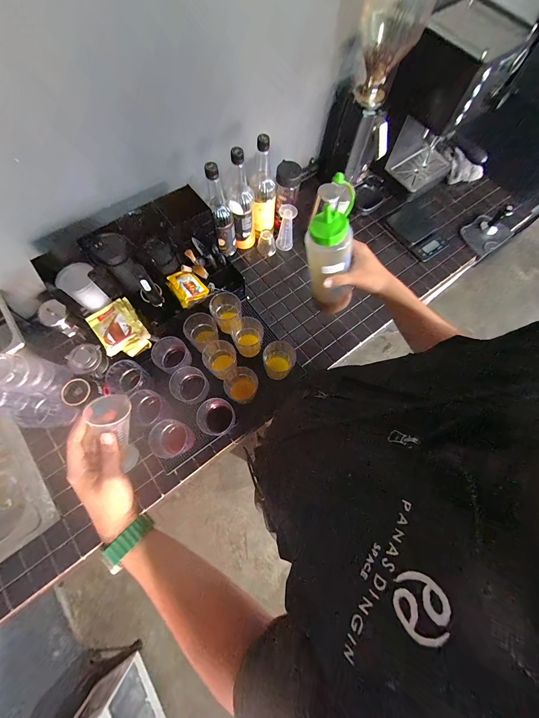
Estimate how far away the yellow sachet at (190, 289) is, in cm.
67.4
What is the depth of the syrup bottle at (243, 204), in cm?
73.6
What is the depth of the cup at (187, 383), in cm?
64.4
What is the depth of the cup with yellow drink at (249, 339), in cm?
69.0
